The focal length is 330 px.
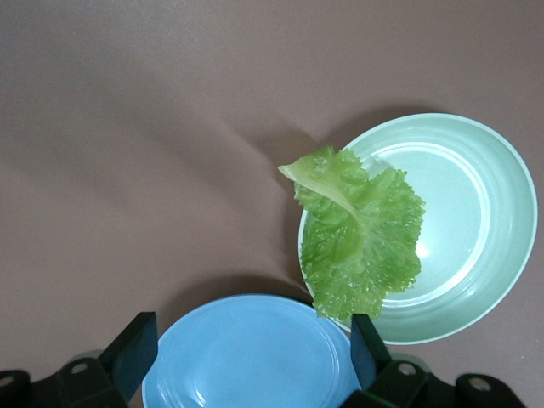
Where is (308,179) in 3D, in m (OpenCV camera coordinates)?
(0.022, -0.019, 0.221)

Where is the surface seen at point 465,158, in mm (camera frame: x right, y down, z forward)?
(159, -41, 272)

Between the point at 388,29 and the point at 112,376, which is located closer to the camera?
the point at 112,376

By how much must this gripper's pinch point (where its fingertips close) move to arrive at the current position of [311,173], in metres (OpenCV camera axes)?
(0.035, -0.085, 0.056)

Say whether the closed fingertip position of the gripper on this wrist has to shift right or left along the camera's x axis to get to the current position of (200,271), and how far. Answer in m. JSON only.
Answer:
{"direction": "left", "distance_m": 0.055}

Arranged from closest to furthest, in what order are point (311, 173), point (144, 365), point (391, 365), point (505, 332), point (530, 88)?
point (391, 365), point (144, 365), point (311, 173), point (530, 88), point (505, 332)

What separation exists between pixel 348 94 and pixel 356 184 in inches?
2.94

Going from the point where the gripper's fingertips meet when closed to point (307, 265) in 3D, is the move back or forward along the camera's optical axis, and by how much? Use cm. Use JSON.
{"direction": "forward", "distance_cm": 8.6}

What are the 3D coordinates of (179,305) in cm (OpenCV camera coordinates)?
(-8.5, 8.8, 29.5)

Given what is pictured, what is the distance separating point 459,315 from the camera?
0.29m

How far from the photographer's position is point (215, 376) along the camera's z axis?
29.7 centimetres

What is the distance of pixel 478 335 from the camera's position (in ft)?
1.05

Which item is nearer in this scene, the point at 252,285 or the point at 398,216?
the point at 398,216

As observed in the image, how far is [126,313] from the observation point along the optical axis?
294 millimetres

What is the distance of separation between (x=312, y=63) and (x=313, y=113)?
3.8 centimetres

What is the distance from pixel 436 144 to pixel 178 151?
8.29 inches

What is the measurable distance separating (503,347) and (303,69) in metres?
0.33

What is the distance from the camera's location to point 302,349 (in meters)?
0.30

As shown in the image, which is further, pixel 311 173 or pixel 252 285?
pixel 252 285

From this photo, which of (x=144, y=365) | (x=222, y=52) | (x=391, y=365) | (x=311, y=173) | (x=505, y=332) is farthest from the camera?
(x=505, y=332)

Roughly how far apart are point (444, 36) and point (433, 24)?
0.042 ft

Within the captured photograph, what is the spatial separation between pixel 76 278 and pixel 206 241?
0.12 meters

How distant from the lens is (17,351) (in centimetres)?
29.6

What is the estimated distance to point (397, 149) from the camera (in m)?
0.27

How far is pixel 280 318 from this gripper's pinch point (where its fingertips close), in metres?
0.13

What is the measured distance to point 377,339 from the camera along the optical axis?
126mm

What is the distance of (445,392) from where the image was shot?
0.334 feet
